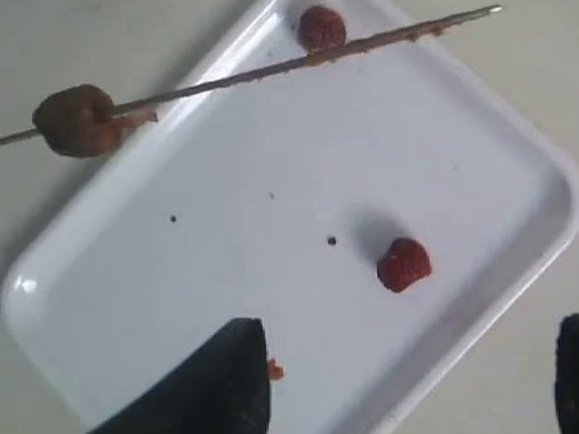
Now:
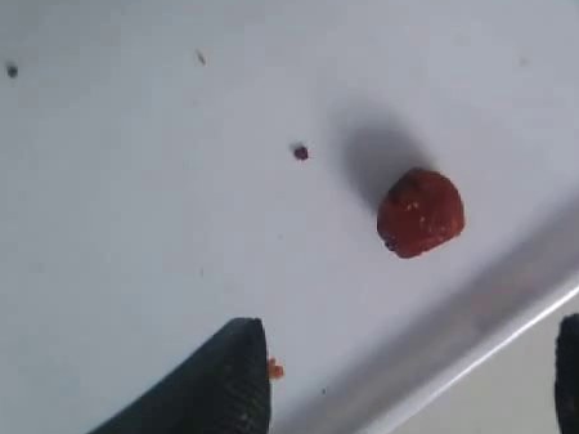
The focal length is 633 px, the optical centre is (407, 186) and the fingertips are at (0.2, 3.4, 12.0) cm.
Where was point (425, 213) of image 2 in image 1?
[401, 259]
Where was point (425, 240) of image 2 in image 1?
[405, 277]
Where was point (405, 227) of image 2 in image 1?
[392, 270]
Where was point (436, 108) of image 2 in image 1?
[408, 202]
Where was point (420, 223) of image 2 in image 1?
[399, 266]
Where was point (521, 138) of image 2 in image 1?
[461, 212]
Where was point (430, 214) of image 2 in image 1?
[405, 260]
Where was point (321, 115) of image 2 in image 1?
[340, 217]
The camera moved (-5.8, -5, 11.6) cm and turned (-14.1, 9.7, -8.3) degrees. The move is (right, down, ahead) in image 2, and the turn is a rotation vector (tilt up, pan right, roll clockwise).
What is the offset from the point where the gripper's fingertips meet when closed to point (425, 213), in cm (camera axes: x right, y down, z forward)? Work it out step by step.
Same point in image 1: (401, 259)
Lens distortion: small
Corrected for the turn = (401, 259) rotated by (14.1, -9.7, 8.3) degrees = (293, 93)
Parallax in x = 293 - 425 = -132 px
Pixels from centre = 293 - 407 = -114 px
Depth = (focal length * move right - pixels from centre * move ahead) / parallax = (633 * (-5.8) - (-114) * 11.6) / (-132) = (-3671.4 - (-1322.4)) / (-132) = -2349 / (-132) = 17.8 cm
Right of the camera = (x - centre x) * depth / focal length = (425 - 407) * 17.8 / 633 = 0.5 cm
Down from the camera = (y - centre y) * depth / focal length = (213 - 186) * 17.8 / 633 = 0.8 cm
From the fingertips = (right, down, depth) - fingertips = (0.5, 0.8, 17.8) - (0.2, 3.4, 12.0) = (0.3, -2.6, 5.8) cm
Is that point where the fingertips would close? no
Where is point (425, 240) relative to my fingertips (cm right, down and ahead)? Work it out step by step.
Same point in image 1: (405, 277)
Lens distortion: small
Corrected for the turn = (405, 277) rotated by (14.1, -9.7, 8.3) degrees = (295, 112)
Parallax in x = 295 - 425 = -130 px
Pixels from centre = 295 - 407 = -112 px
Depth = (focal length * move right - pixels from centre * move ahead) / parallax = (633 * (-5.8) - (-112) * 11.6) / (-130) = (-3671.4 - (-1299.2)) / (-130) = -2372.2 / (-130) = 18.2 cm
Right of the camera = (x - centre x) * depth / focal length = (425 - 407) * 18.2 / 633 = 0.5 cm
Down from the camera = (y - centre y) * depth / focal length = (240 - 186) * 18.2 / 633 = 1.6 cm
From the fingertips = (right, down, depth) - fingertips = (0.5, 1.6, 18.2) - (0.2, 3.4, 12.0) = (0.3, -1.8, 6.2) cm
Is that point where the fingertips would close? no
